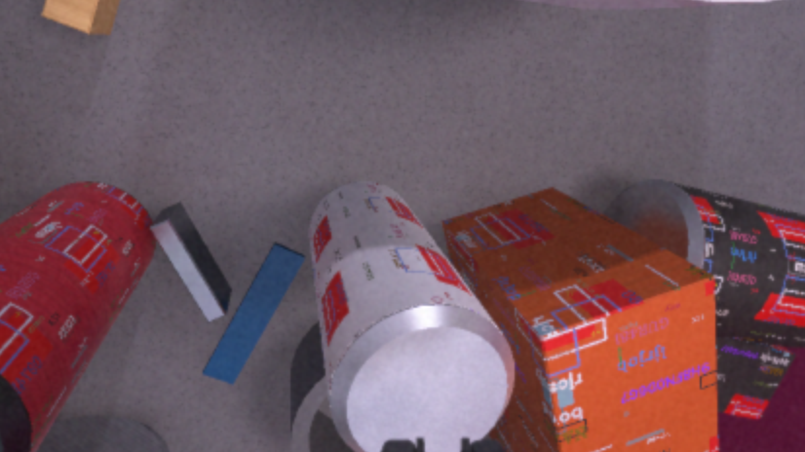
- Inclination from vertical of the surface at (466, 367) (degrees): 90
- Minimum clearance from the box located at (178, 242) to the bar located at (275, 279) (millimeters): 7
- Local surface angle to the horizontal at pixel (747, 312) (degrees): 17
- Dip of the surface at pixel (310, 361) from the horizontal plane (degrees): 90
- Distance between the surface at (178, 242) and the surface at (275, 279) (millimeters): 55
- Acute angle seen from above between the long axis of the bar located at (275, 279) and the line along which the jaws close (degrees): 59
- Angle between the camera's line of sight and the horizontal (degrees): 66
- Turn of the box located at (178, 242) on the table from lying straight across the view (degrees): 69
